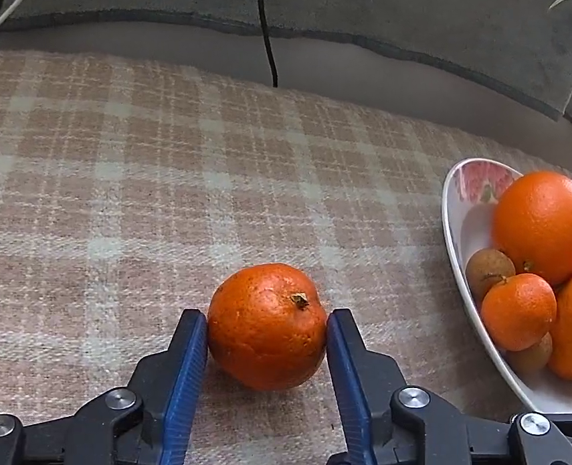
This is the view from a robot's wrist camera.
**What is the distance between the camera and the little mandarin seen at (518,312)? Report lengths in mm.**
155 millimetres.

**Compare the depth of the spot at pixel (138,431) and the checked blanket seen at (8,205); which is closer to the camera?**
The spot at pixel (138,431).

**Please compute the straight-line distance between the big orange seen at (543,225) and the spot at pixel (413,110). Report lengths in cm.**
18.0 centimetres.

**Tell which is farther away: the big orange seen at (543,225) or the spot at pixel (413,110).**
The spot at pixel (413,110).

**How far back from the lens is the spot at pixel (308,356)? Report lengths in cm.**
11.6 centimetres.

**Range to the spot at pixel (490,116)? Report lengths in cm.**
35.8 centimetres.

